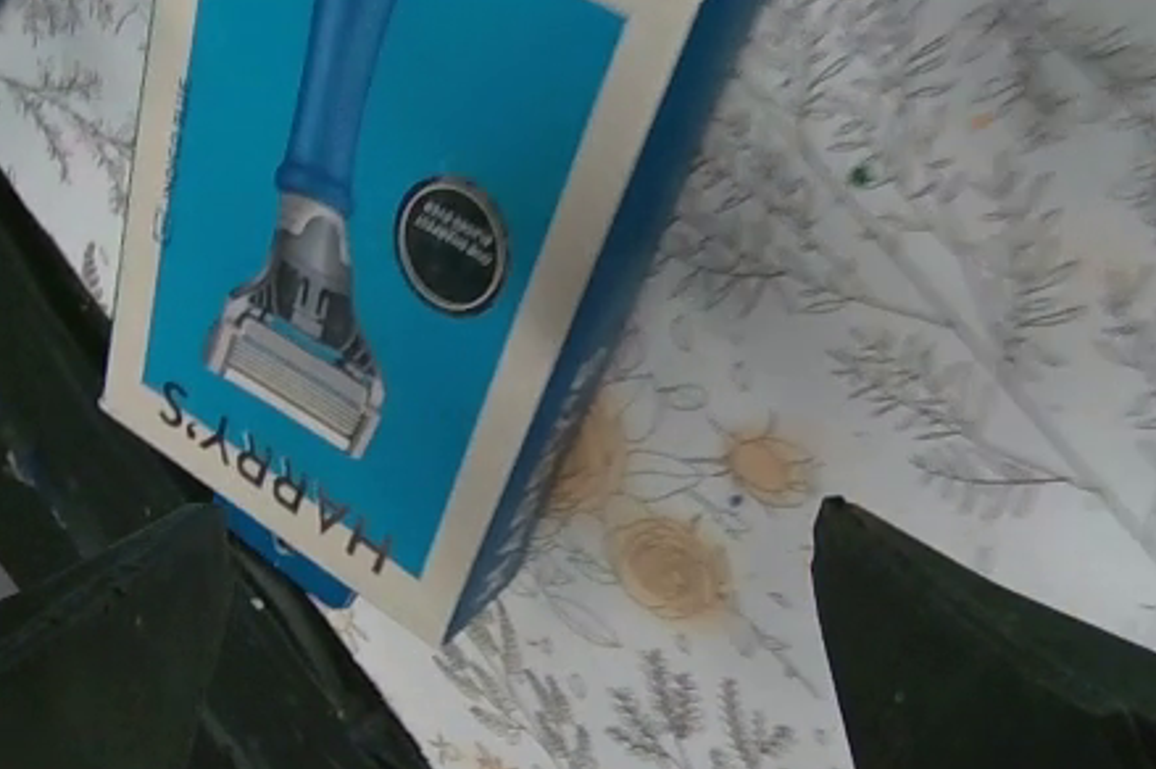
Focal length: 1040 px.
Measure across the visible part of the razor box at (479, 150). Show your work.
Physical size ≈ 11.5 cm
Endpoints: (155, 10), (660, 229)
Apparent size = √((660 - 155)² + (229 - 10)²) = 550 px
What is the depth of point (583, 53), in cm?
17.4
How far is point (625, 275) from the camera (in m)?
0.202
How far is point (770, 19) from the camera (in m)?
0.191
